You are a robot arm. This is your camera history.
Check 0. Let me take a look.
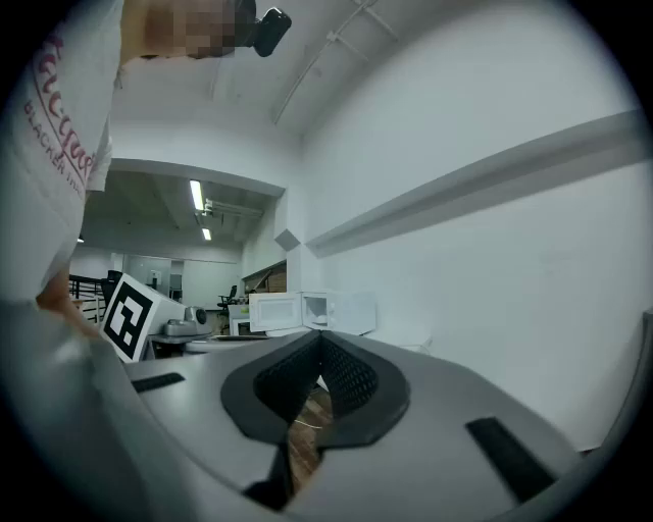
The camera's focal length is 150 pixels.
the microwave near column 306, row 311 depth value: 1.10 metres
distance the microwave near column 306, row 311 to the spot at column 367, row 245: 0.65 metres
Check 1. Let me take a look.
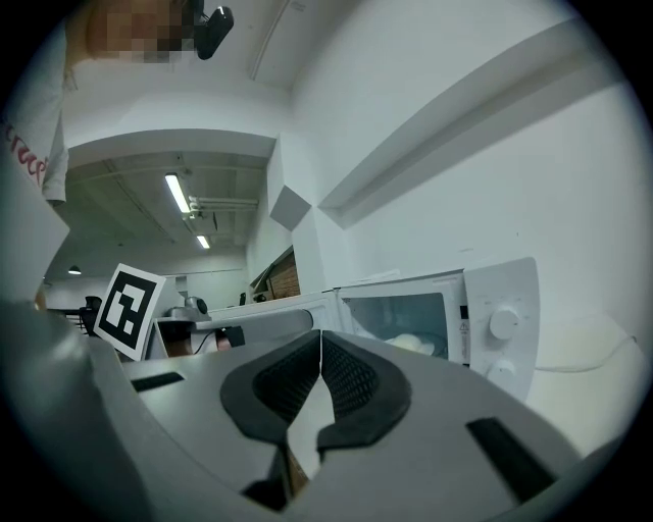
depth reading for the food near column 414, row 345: 0.32 metres
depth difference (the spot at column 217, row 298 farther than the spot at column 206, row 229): 0.99 metres
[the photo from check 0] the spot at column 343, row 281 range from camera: 1.25 metres
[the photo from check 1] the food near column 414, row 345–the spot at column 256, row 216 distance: 3.37 metres
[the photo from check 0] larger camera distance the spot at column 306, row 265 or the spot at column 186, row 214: the spot at column 186, row 214
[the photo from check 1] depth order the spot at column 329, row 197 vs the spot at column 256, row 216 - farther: the spot at column 256, row 216
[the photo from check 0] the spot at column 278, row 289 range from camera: 2.67 metres
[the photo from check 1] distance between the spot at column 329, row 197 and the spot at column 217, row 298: 5.46 metres
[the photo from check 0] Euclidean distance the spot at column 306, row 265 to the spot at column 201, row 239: 5.70 metres
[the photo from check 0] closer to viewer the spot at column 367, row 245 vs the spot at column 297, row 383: the spot at column 297, row 383
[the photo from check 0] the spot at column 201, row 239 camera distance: 4.94 metres
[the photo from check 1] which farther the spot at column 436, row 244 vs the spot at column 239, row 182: the spot at column 239, row 182
